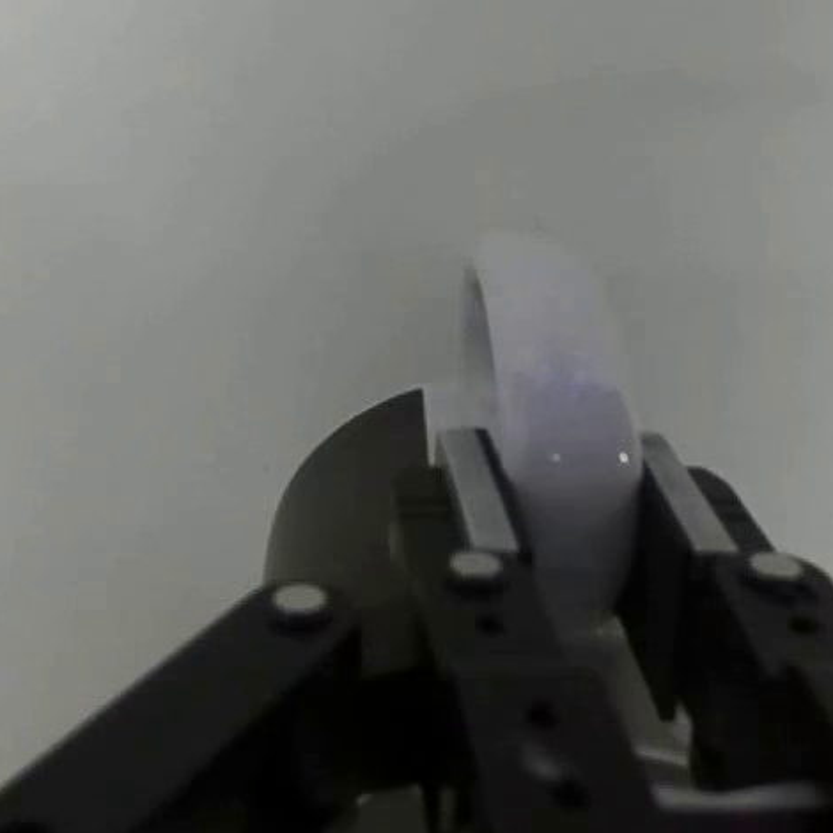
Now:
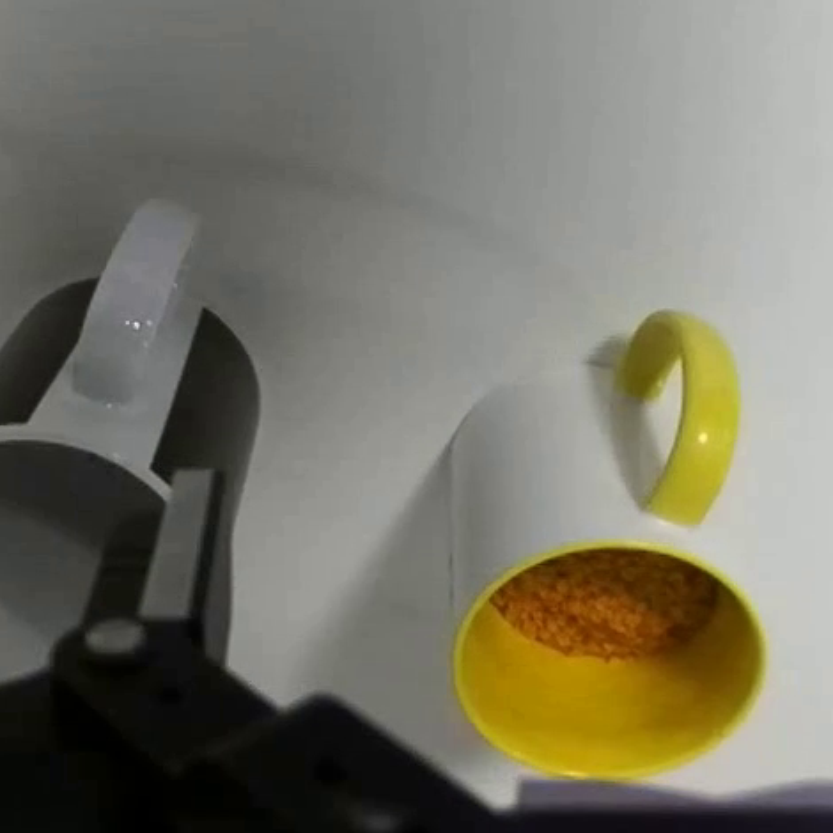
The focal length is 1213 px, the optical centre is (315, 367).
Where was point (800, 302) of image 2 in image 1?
out of view
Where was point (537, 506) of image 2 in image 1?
out of view
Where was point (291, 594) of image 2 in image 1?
hidden
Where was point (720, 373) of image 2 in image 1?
out of view
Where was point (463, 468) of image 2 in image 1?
out of view
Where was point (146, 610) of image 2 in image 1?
on the gripper
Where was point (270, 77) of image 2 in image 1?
out of view
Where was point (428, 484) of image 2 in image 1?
out of view
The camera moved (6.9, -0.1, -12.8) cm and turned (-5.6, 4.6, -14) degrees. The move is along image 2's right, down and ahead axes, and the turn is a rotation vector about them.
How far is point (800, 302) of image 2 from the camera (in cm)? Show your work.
Same point in image 1: out of view, so can't triangulate
Estimated depth ≈ 36.5 cm
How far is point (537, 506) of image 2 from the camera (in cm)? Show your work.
Same point in image 1: out of view, so can't triangulate
Estimated depth ≈ 31.8 cm
